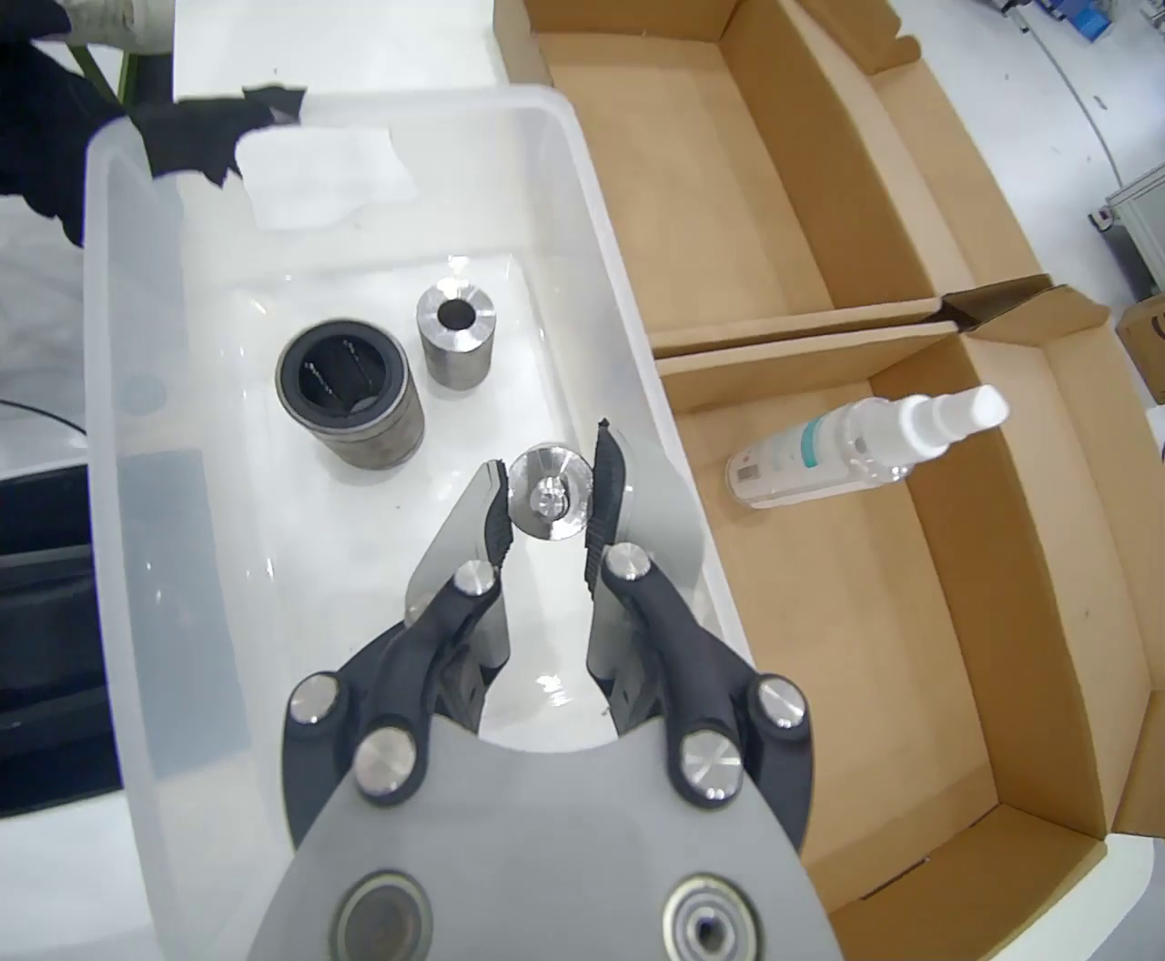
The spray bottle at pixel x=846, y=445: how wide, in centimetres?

Approx. 3.8 centimetres.

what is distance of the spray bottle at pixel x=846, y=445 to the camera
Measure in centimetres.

Approx. 18.4 centimetres.

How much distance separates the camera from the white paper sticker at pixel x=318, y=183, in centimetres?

Approx. 19.6 centimetres.

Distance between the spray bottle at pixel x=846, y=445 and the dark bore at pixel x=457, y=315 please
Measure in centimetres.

Approx. 19.1 centimetres.

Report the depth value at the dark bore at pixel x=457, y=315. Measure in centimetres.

Approx. 21.5 centimetres.

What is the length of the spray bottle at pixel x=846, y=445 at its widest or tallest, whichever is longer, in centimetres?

Approx. 13.7 centimetres.

